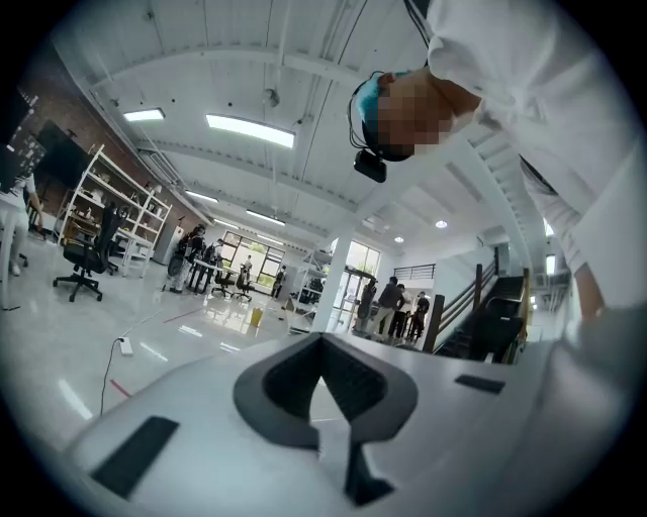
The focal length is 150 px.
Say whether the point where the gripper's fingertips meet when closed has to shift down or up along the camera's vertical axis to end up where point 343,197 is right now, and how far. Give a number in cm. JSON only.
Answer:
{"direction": "up", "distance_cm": 128.8}

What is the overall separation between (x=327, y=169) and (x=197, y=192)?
4.002 meters

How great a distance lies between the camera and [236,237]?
488.9cm

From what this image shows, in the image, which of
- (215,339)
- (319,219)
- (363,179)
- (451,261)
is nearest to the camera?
(215,339)

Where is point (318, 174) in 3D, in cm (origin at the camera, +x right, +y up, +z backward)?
(-6.7, 147.2, -243.4)

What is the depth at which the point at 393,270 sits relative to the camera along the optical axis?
640.4cm

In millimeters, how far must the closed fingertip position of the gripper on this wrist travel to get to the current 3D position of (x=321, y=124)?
2217

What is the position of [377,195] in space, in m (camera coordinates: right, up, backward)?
(0.876, 1.028, -2.267)

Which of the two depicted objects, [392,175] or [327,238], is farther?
[327,238]

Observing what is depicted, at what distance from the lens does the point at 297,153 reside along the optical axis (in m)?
2.081

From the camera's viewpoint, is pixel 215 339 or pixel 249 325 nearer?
pixel 215 339

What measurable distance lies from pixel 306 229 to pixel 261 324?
291.0 cm

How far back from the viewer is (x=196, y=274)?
3.390 m

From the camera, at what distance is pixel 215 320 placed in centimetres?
215.3

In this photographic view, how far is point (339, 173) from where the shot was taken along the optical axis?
2.299 metres

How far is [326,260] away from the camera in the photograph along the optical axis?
368.0 cm

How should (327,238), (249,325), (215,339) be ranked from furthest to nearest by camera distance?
1. (327,238)
2. (249,325)
3. (215,339)

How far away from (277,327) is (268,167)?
328.1 centimetres

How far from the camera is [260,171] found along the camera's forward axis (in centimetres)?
250.2

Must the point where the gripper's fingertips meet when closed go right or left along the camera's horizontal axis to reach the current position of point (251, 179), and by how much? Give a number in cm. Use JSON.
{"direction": "left", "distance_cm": 160.4}

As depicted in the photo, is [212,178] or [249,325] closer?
[249,325]

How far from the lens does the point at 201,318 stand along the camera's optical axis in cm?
197.7

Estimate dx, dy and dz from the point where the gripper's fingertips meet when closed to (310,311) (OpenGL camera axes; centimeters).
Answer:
(-26.1, -105.3, -301.3)

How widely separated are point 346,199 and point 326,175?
712 mm

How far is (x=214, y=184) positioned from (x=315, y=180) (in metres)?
3.009

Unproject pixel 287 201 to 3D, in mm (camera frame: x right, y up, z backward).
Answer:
(-875, 1442, -3610)

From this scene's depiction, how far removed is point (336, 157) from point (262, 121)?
1.157 m
